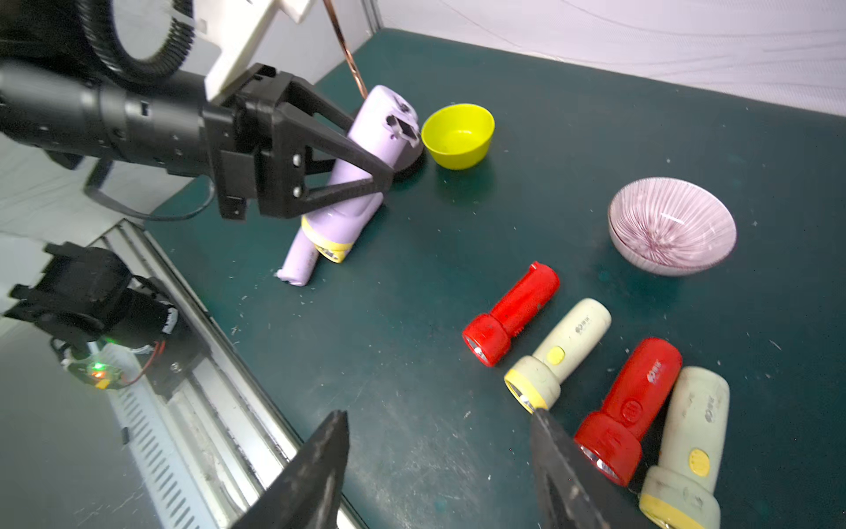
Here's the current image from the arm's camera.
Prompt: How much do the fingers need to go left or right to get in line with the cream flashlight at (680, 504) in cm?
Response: right: 17.6

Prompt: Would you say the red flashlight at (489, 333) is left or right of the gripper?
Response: right

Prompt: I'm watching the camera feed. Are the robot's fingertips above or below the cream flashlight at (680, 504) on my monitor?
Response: above

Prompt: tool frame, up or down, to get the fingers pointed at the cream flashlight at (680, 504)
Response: down

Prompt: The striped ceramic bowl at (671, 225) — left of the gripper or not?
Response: no

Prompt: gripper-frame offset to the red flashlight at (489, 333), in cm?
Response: right: 5.5; down: 11.2; forward: 17.8

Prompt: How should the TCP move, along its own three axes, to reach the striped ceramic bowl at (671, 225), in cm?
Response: right: 27.8; down: 3.6; forward: 27.0

